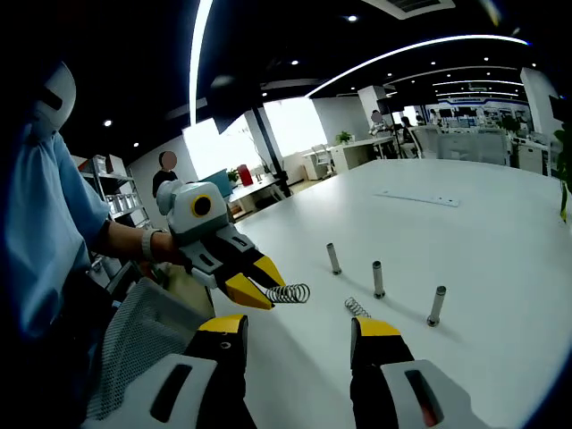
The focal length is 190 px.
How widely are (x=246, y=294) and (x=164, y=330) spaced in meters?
0.198

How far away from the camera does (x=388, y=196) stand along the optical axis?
1.764 ft

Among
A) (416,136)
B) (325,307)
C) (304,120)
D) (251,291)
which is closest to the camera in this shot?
(251,291)

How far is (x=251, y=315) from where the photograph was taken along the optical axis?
0.944 feet

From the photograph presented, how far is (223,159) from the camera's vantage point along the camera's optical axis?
4.037 m

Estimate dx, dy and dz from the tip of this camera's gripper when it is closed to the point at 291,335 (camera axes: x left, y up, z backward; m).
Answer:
(0.007, -0.084, -0.103)

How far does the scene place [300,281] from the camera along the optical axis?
0.329 meters

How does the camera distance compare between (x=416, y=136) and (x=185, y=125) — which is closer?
(x=416, y=136)

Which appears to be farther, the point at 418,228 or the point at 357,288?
the point at 418,228

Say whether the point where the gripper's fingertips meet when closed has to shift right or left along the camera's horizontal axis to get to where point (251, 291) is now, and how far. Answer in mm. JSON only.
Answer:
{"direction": "left", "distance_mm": 43}

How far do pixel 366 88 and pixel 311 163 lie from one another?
8.801 ft

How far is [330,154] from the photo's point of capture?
409.8 cm

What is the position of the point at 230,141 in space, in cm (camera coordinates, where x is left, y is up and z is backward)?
(149.6, 202.4, -396.1)

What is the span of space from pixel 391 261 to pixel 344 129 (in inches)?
221.93

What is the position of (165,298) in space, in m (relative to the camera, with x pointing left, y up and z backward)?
(0.221, -0.122, -0.258)

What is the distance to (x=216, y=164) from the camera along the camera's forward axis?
4020 mm

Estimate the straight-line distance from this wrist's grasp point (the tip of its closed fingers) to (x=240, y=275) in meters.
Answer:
0.079

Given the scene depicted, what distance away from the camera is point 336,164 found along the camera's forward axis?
3.835 meters

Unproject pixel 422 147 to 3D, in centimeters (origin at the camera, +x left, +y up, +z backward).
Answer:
(-122.9, 77.4, -139.4)

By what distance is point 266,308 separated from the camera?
6.47 inches

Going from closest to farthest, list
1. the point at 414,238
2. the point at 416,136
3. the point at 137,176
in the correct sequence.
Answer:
the point at 414,238
the point at 416,136
the point at 137,176

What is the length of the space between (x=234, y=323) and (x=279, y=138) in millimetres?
4904

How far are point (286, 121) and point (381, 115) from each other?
2365 mm

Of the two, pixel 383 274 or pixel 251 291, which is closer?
pixel 251 291

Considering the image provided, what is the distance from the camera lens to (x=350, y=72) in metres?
3.299

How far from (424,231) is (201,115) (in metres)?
4.743

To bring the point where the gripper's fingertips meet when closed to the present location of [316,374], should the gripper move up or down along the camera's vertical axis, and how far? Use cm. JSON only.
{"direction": "down", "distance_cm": 10.1}
